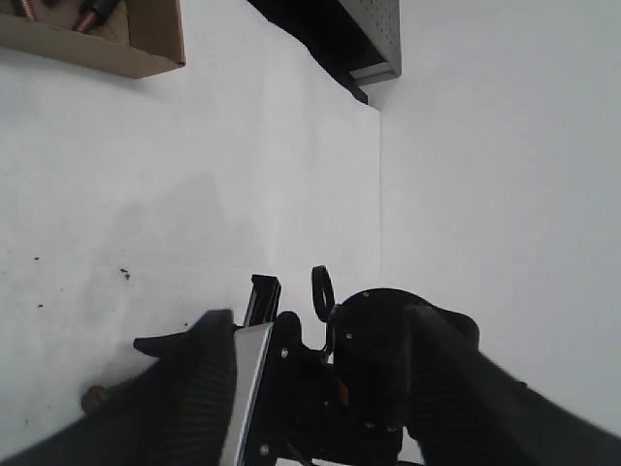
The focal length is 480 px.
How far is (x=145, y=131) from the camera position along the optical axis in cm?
38.9

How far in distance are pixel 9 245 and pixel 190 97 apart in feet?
0.69

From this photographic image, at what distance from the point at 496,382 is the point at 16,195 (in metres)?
0.30

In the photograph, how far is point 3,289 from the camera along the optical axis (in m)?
0.28

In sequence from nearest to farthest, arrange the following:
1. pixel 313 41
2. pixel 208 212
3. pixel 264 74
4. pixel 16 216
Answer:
pixel 16 216 → pixel 208 212 → pixel 264 74 → pixel 313 41

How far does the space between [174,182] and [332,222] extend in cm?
31.8

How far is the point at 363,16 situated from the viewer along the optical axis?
730mm

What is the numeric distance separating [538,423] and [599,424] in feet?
2.47

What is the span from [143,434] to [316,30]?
2.361 ft

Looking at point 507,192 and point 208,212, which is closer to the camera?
point 208,212

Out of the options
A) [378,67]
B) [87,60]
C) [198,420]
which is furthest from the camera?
[378,67]

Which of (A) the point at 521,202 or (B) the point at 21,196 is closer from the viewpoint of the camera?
(B) the point at 21,196

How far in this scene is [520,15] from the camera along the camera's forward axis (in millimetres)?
793

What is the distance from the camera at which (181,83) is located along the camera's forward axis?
0.43 m

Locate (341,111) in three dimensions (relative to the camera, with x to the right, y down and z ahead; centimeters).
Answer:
(4.7, -15.9, 75.0)

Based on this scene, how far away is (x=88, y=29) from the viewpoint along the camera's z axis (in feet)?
1.12

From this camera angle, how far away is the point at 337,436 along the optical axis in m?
0.25

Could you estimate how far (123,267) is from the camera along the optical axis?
36.0cm

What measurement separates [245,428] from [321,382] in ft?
0.19

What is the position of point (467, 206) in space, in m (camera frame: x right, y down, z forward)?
(0.260, -0.010, 0.800)

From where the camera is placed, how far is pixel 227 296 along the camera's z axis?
1.525 feet

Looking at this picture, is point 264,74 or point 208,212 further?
point 264,74

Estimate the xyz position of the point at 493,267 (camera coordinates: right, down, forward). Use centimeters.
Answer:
(29.0, 8.8, 76.6)
